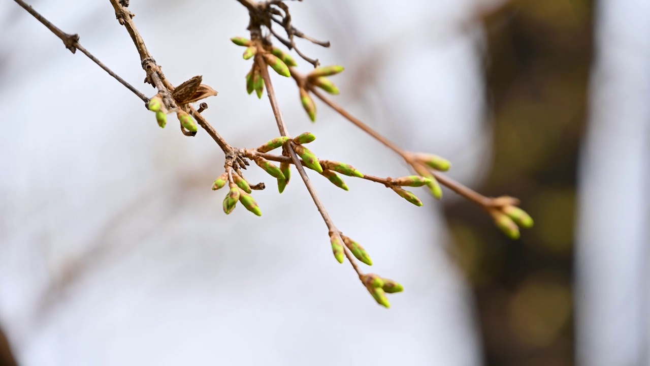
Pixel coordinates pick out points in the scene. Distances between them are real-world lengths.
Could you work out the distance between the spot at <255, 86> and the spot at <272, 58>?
8 mm
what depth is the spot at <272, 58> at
110 mm
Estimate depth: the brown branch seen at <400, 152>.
118 mm
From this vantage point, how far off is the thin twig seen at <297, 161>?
111 mm
